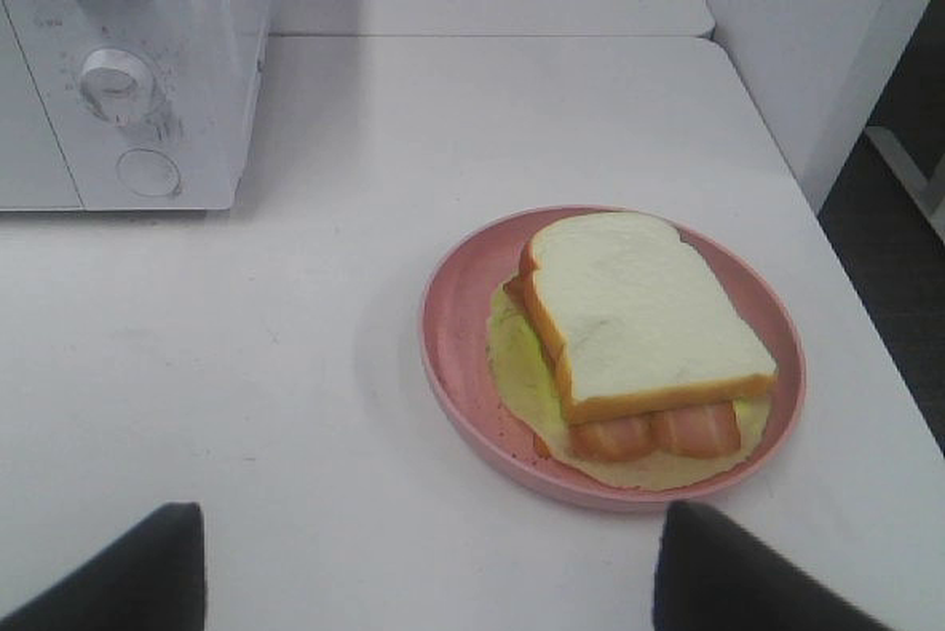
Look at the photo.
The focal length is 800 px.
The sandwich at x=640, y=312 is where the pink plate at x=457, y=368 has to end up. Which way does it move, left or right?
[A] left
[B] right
B

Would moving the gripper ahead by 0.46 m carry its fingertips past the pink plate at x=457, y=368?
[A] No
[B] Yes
B

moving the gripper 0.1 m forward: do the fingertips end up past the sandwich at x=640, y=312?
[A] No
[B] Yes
A

